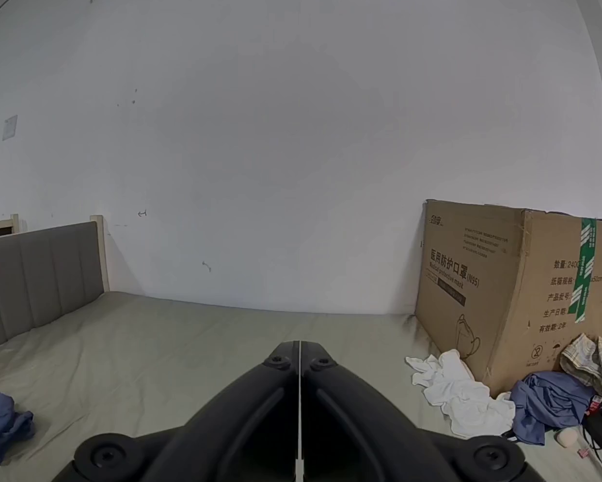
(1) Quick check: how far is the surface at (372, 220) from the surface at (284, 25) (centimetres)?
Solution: Just about 94.3 centimetres.
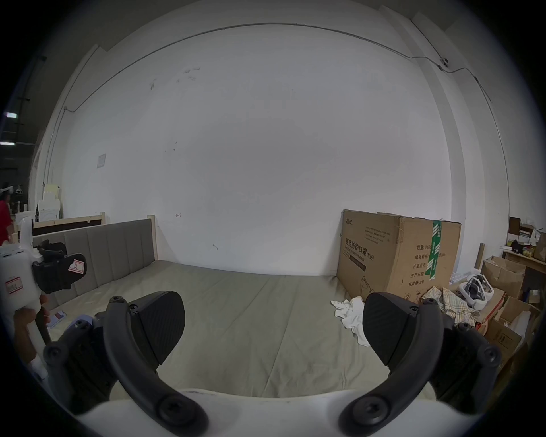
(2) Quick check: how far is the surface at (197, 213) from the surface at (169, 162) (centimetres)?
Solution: Just about 51.5 centimetres.
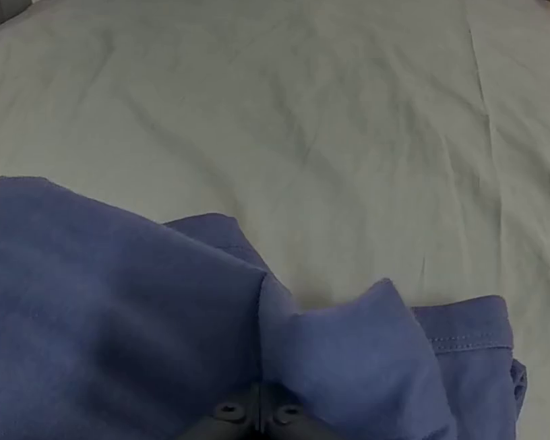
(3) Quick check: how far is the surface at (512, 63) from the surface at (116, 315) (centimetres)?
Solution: Just about 42.6 centimetres.
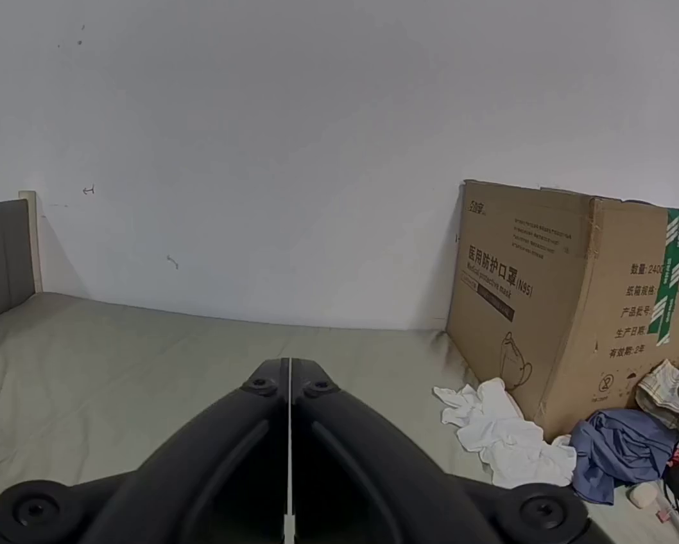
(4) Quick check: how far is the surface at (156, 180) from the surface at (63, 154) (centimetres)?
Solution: Just about 40.5 centimetres.
